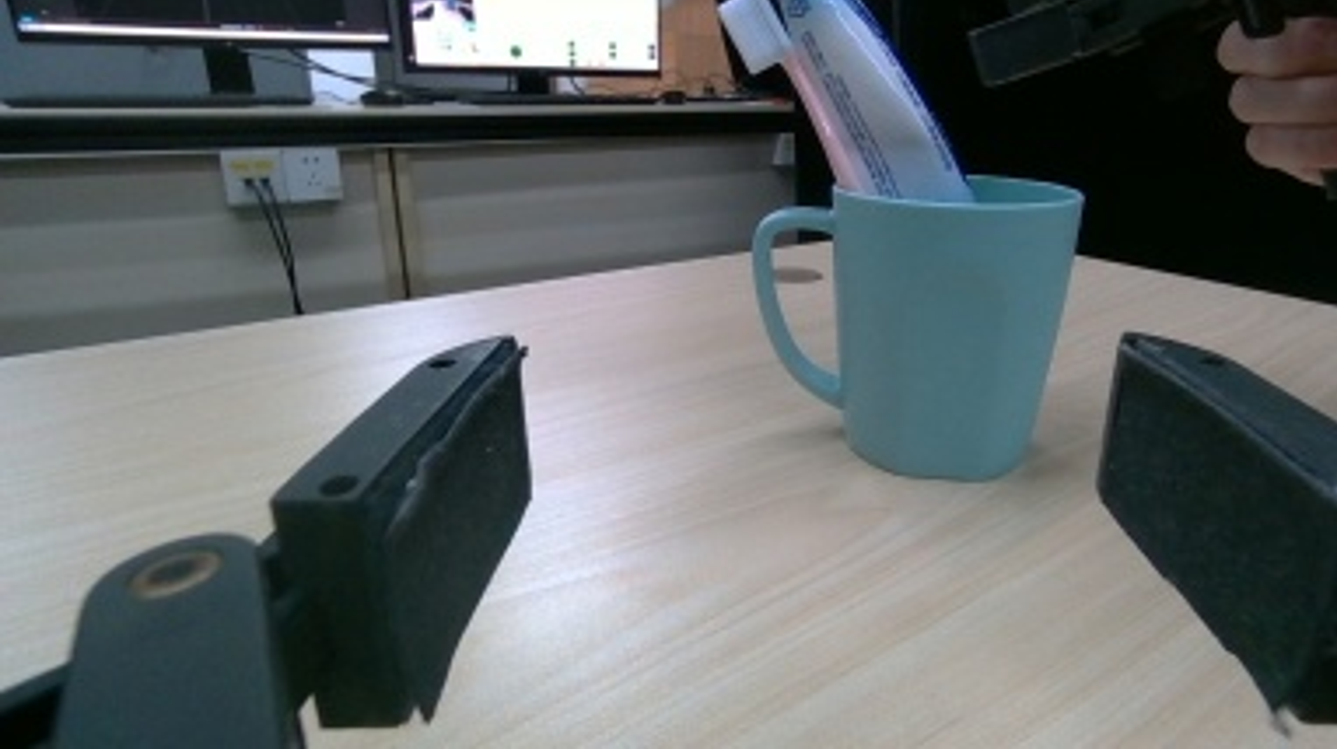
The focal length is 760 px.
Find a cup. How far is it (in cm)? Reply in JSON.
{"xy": [950, 267], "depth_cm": 24.5}
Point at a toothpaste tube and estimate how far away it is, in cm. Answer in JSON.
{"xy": [880, 127], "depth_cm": 26.5}
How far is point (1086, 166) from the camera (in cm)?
131.1
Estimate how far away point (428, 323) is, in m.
0.450
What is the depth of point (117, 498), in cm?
25.7
